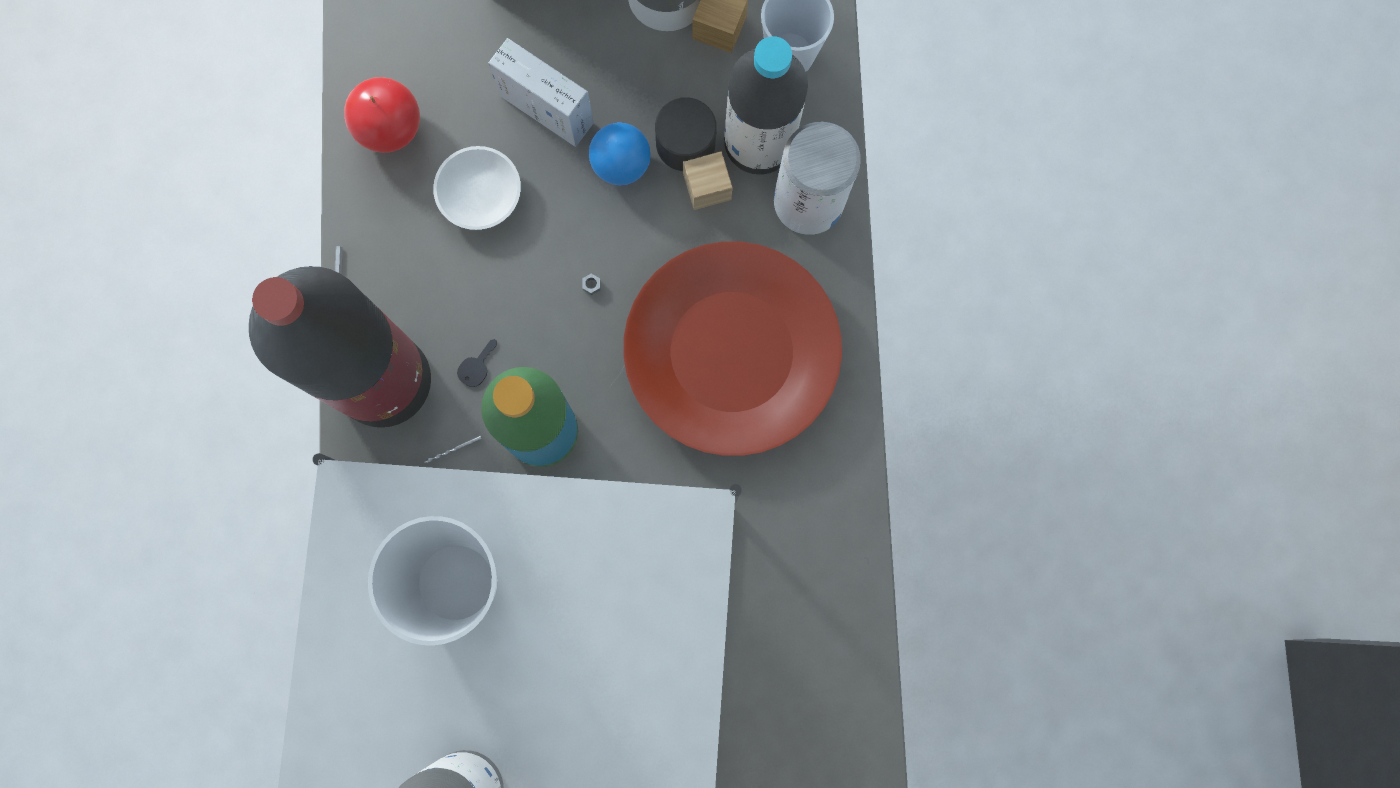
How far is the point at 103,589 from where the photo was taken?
1898 mm

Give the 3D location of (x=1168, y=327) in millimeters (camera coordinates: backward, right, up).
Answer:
(-1985, 734, 104)

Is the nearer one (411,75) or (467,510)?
(467,510)

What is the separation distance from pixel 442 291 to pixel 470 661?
1.244 feet

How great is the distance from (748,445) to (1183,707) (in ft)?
3.613

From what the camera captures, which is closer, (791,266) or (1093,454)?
(791,266)

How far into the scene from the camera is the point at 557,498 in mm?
964

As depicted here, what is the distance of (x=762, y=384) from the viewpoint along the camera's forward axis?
1158mm

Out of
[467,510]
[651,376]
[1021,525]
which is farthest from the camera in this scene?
[1021,525]

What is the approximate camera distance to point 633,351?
3.754 feet

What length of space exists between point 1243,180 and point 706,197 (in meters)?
1.233

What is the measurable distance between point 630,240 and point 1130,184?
1144mm

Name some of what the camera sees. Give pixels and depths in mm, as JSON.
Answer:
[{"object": "box", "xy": [541, 92], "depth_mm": 1125}, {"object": "cylinder", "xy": [684, 131], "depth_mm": 1155}]

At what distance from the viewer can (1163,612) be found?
75.29 inches

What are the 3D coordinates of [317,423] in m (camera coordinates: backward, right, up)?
(-1.944, -0.587, -0.045)

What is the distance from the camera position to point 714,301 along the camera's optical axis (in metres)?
1.170

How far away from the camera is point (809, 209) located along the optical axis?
3.636ft

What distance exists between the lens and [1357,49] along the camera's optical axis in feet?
6.778
